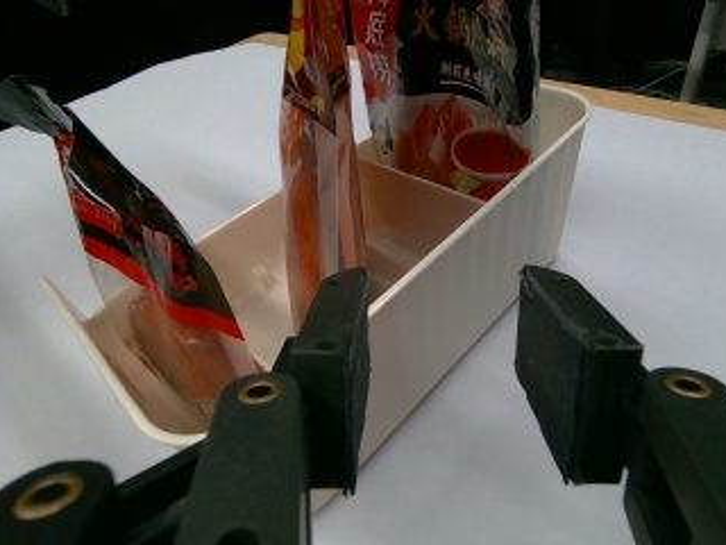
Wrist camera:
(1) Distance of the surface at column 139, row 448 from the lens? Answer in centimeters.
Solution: The camera is 24.3 centimeters from the surface at column 139, row 448.
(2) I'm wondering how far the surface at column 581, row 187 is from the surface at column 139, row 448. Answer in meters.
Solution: The distance is about 0.307 meters.
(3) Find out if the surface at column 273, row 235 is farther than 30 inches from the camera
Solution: no
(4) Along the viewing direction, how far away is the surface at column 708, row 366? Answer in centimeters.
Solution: The depth is 21.7 centimeters.
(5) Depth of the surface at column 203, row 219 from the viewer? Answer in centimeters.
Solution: Depth: 37.8 centimeters.
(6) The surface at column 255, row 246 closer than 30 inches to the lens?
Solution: yes
